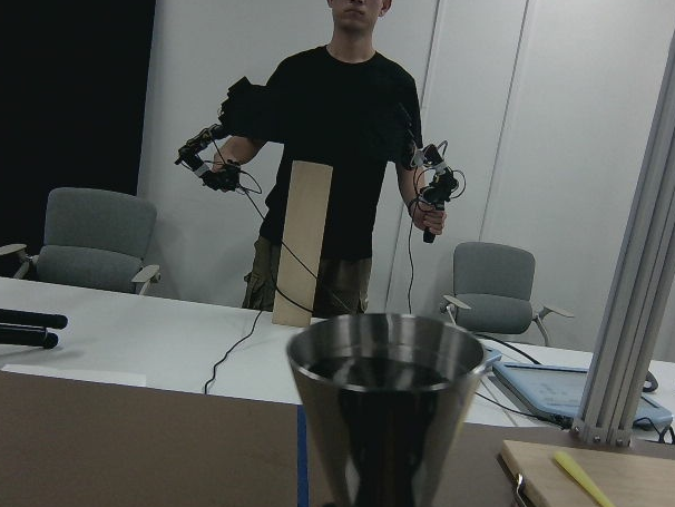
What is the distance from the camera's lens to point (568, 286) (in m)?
2.72

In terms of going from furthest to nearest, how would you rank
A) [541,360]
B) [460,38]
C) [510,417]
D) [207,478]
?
1. [460,38]
2. [541,360]
3. [510,417]
4. [207,478]

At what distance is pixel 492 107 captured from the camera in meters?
2.50

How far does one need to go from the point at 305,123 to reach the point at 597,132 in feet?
6.55

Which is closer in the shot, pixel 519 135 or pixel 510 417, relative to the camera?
pixel 510 417

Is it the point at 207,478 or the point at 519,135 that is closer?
the point at 207,478

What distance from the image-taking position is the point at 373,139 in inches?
46.69

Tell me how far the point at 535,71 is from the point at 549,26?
0.22 meters

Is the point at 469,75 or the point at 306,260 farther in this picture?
the point at 469,75

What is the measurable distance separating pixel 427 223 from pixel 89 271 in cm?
140.7

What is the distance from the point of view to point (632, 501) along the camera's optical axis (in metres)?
0.52

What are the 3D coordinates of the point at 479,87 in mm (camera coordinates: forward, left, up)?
(2471, -678, 793)

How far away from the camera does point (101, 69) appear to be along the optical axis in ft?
7.19

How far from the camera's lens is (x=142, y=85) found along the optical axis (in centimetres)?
222.5

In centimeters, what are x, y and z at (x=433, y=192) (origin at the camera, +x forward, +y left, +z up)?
(126.9, -23.6, 15.0)

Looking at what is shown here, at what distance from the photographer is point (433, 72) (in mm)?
2432

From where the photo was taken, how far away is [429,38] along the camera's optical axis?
94.54 inches

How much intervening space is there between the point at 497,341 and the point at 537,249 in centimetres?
149.6

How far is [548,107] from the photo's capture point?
252.9 centimetres

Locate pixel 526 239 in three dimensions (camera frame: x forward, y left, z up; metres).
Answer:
(2.645, -0.967, 0.074)

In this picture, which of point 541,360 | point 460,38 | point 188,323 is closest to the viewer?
point 188,323

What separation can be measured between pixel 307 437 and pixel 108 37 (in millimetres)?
2148

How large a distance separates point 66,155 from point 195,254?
2.268 feet
